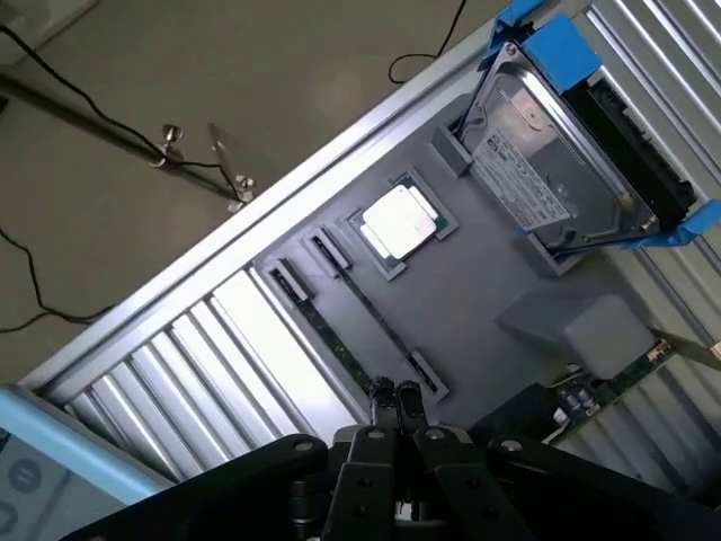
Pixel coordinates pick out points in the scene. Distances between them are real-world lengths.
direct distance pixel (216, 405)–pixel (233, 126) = 1.06 metres
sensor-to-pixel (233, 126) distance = 1.23 metres
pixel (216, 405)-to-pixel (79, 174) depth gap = 0.93 metres
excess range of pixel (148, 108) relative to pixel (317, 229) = 0.94 metres
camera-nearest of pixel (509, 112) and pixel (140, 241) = pixel (509, 112)
